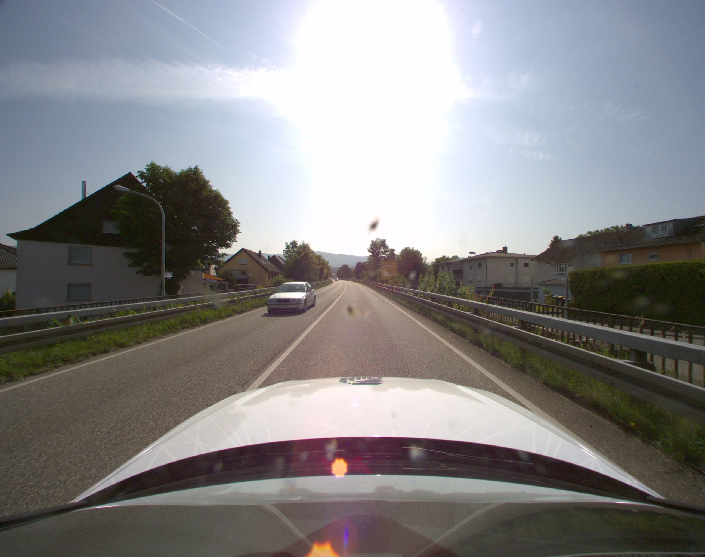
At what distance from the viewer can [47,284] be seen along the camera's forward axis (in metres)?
20.3

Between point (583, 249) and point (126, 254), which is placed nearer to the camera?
point (126, 254)

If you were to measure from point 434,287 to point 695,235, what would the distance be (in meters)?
29.5

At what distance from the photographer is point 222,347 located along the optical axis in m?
6.01

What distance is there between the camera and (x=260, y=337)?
6.94 meters

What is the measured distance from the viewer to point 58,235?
2070 cm

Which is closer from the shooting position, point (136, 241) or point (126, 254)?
point (136, 241)

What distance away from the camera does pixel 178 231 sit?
20.4 m

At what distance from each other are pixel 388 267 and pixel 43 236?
114 ft

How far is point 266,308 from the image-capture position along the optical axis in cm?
1408

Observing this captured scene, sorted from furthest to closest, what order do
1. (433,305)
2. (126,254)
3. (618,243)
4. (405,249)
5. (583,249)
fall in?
(405,249), (583,249), (618,243), (126,254), (433,305)

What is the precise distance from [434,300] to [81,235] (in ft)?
92.3

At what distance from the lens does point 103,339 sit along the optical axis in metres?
5.94

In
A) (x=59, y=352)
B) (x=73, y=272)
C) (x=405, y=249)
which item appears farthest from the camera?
(x=405, y=249)

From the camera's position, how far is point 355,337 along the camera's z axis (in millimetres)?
6887

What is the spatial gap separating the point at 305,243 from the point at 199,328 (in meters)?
33.1

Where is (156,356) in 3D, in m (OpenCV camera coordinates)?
(-4.10, 1.61, 5.38)

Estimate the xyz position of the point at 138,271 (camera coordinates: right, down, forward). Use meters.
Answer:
(-20.08, -0.45, 24.17)

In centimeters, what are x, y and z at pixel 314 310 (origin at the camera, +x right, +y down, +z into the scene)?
(-214, 164, 1314)

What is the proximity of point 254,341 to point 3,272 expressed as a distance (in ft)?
158

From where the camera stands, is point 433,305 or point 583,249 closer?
point 433,305

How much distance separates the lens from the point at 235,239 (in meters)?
25.0

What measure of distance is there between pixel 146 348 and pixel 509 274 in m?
57.3
